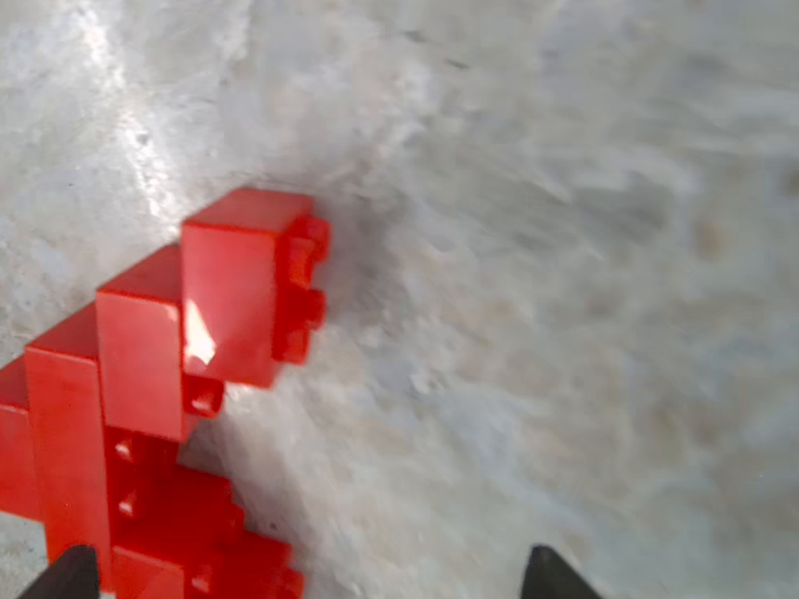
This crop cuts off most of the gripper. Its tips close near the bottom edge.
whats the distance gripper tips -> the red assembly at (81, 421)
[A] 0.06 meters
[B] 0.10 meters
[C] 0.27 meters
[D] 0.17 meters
[A]
